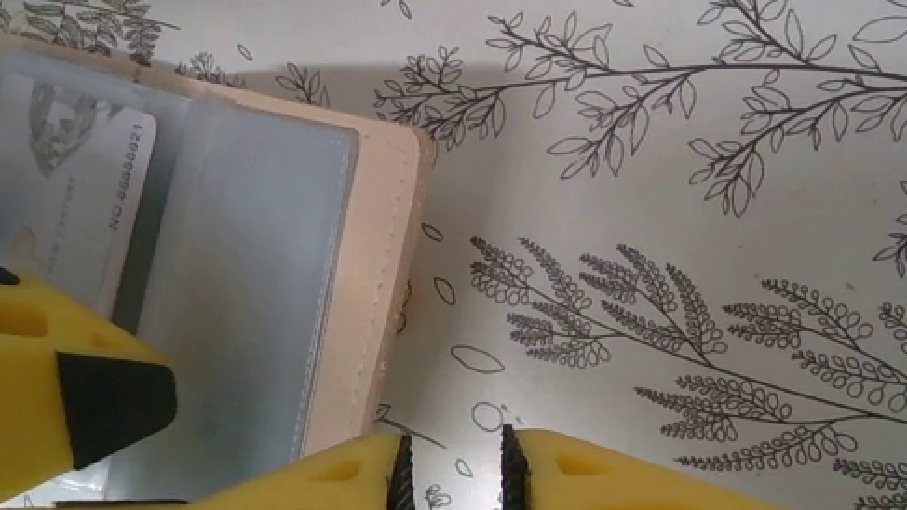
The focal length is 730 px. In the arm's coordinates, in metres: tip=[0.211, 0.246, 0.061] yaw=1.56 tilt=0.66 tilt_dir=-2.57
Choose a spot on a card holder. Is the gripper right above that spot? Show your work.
Card holder: at (267, 248)
Going straight down, the gripper lands at: (556, 398)
Error right in the image: about -0.043 m
Error up in the image: about 0.030 m
Image right, in the arm's axes = (cos(yaw), sin(yaw)) = (cos(1.56), sin(1.56)) = (0.011, 1.000)
Image up, in the arm's axes = (-sin(yaw), cos(yaw)) = (-1.000, 0.011)
Move = error right * image right + error up * image up = -0.043 * (0.011, 1.000) + 0.030 * (-1.000, 0.011) = (-0.030, -0.043) m
Target = tip + move = (0.211, 0.246) + (-0.030, -0.043) = (0.181, 0.203) m
Distance to move = sqrt((-0.030)^2 + (-0.043)^2) = 0.052 m
Lined up (within 0.02 m)? 0.052 >= 0.02, so no
